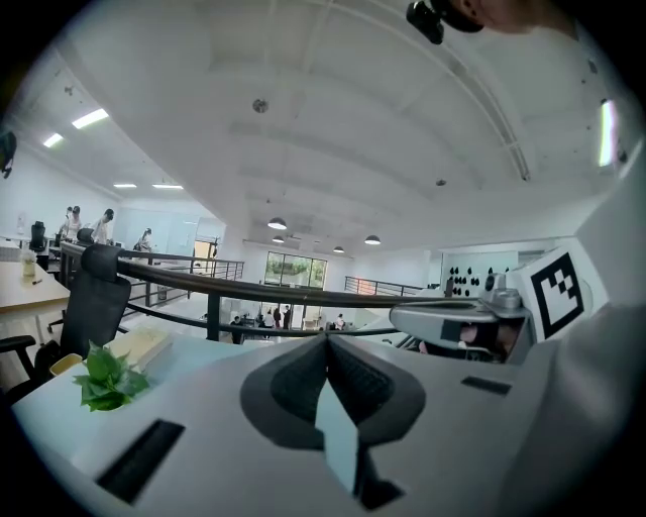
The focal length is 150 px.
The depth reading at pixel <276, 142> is 2.72 m.
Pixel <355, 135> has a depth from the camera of 2.36 m.
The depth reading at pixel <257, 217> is 6.19 m.
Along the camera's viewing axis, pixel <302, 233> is 6.74 m out.
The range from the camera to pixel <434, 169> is 2.58 m.
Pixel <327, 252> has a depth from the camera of 7.21 m.
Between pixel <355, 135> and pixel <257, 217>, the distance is 5.15 m.
